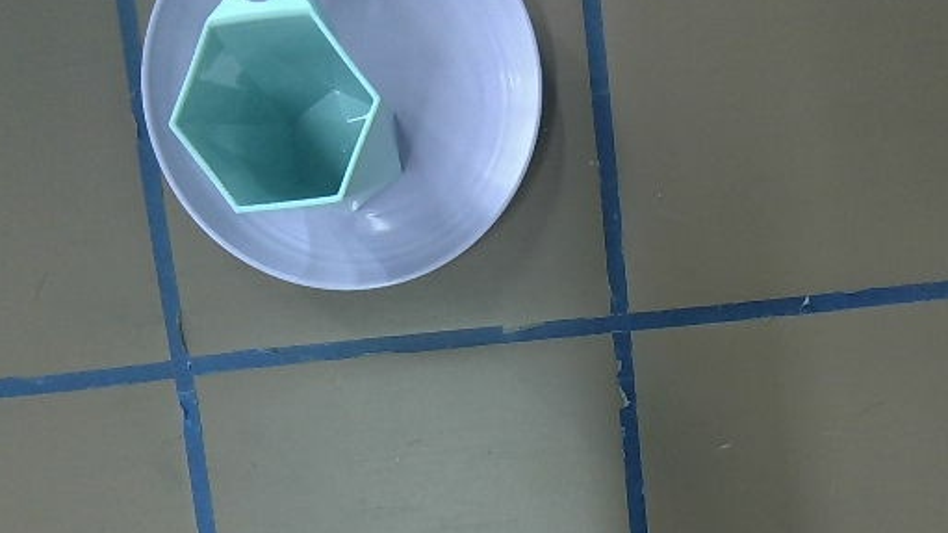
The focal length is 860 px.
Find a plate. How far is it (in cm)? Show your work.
Pixel: (431, 19)
Endpoints: (145, 117), (538, 117)
Size in pixels = 538 − 145 = 393 px
True size ≈ 20.3 cm
Distance = focal length × true size ÷ size in pixels = 860 × 20.3 ÷ 393 = 44.4 cm
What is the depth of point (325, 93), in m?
0.450
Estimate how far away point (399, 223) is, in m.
0.461
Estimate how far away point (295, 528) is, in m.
0.485
